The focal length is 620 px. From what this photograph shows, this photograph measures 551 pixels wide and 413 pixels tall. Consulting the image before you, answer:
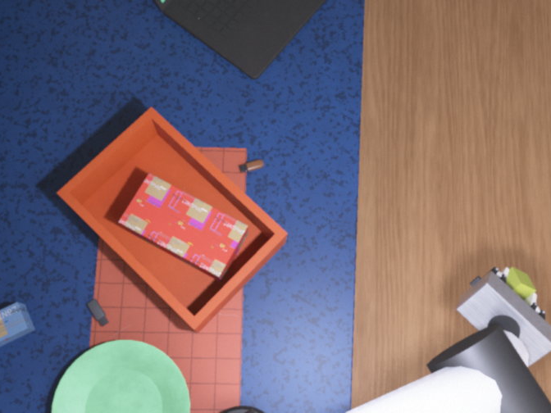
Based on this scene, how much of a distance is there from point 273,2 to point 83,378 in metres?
0.719

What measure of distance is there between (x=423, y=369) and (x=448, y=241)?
343 millimetres

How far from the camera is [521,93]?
1.791 m

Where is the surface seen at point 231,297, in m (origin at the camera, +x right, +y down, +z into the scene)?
(-0.069, 0.143, 0.980)

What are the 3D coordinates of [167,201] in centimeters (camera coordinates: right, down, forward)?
(-16.8, -0.8, 97.0)

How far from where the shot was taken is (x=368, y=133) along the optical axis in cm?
174.1

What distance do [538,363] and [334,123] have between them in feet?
3.087

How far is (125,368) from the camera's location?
37.74 inches

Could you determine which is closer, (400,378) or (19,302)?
(19,302)

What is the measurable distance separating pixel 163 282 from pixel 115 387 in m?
0.175

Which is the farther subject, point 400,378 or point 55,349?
point 400,378

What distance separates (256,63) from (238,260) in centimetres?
35.0

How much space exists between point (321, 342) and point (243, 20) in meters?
0.579

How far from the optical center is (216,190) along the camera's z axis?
3.411 ft

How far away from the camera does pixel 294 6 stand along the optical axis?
112.6 cm

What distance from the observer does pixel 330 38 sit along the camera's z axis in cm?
112.5

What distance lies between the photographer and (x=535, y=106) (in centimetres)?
178.1

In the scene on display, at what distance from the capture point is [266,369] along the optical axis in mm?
971

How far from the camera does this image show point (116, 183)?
3.401 feet

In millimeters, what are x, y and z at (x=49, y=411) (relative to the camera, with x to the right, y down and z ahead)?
(-343, 312, 943)
